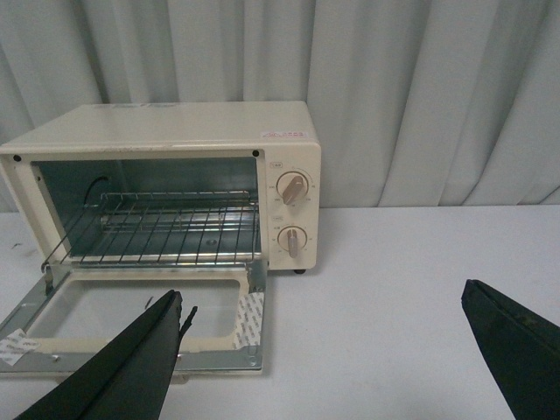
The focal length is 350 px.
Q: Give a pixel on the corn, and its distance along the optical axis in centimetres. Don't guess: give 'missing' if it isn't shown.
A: missing
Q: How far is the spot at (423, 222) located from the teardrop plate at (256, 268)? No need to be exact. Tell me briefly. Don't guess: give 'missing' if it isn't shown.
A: missing
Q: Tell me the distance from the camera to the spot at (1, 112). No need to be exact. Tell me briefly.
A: The depth is 51 cm.
